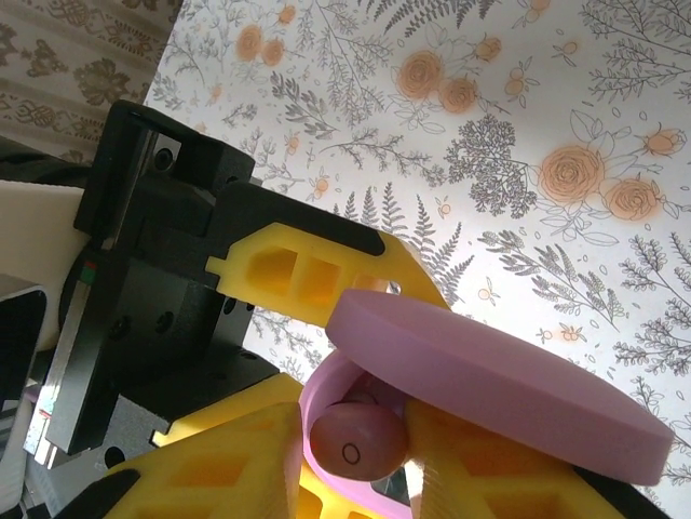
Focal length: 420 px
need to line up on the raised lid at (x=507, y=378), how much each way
2.1 centimeters right and 3.1 centimeters up in the gripper's frame.
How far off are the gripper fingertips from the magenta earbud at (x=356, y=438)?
The gap is 0.8 centimeters.
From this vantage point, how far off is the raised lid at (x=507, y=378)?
6.0 centimeters or so.
